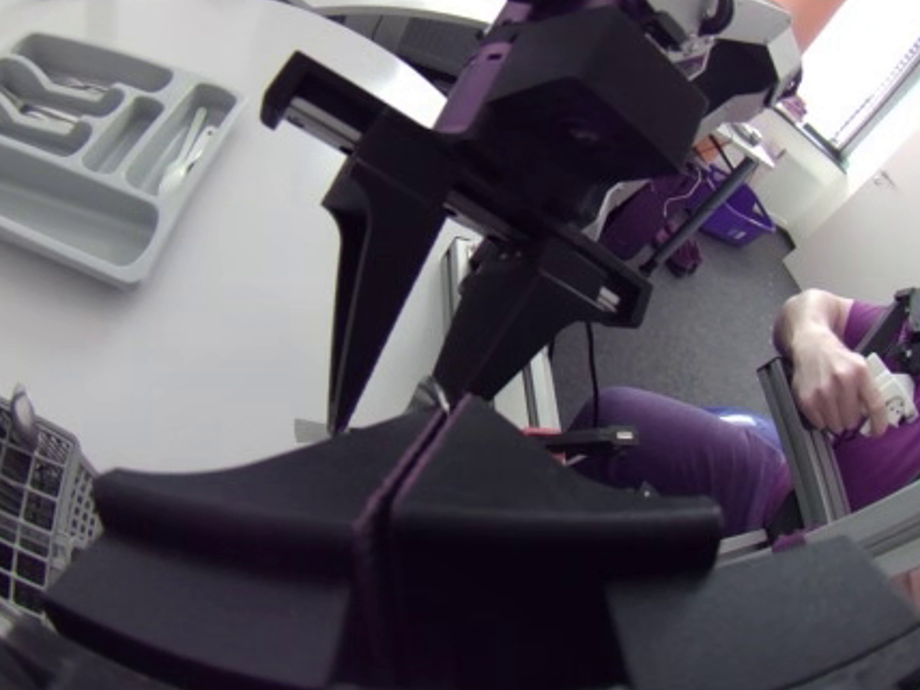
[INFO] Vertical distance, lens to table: 35.8 centimeters
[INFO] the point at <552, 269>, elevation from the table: 26.2 centimeters
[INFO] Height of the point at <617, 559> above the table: 32.3 centimeters
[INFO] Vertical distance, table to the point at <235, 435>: 0.0 centimeters
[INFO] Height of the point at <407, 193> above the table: 26.9 centimeters
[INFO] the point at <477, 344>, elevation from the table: 24.0 centimeters
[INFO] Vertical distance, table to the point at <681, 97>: 33.2 centimeters
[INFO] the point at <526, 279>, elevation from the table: 25.9 centimeters
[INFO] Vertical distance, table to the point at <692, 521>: 32.8 centimeters
